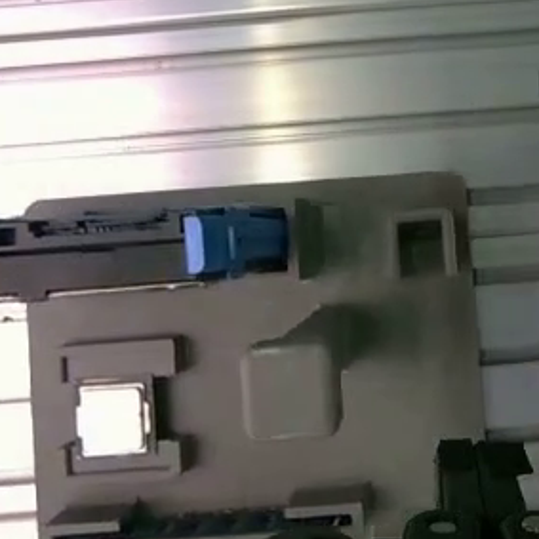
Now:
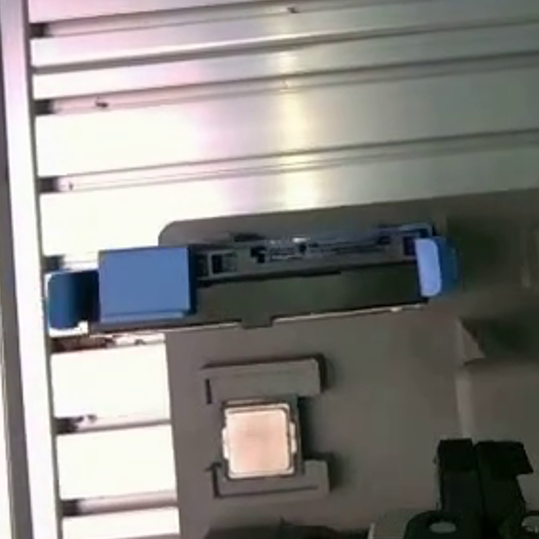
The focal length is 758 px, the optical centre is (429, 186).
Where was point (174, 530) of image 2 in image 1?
[32, 507]
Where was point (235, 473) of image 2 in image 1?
[88, 451]
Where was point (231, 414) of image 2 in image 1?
[85, 392]
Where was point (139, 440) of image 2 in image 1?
[3, 417]
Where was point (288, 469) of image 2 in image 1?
[141, 448]
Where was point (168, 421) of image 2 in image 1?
[28, 399]
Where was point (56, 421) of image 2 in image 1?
out of view
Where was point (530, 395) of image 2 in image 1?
[389, 380]
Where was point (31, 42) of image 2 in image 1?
out of view
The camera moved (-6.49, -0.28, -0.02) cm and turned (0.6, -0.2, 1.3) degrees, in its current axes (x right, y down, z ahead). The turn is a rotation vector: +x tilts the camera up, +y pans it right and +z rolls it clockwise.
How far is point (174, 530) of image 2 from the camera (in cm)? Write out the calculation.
In image 1: (32, 507)
Lens distortion: too large to triangulate
Estimated depth: about 36.6 cm
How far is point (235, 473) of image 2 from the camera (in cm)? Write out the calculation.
In image 1: (88, 451)
Lens distortion: small
Without the rotation = (88, 451) rotated by (-0.6, 0.2, -1.3) degrees = (96, 467)
Shift in x = 96 - 235 = -139 px
Pixels from centre = 96 - 429 = -333 px
Depth = (focal length * move right - pixels from centre * move ahead) / shift = (758 * (-6.49) - (-333) * (-0.02)) / (-139) = (-4919.42 - 6.66) / (-139) = -4926.08 / (-139) = 35.4 cm
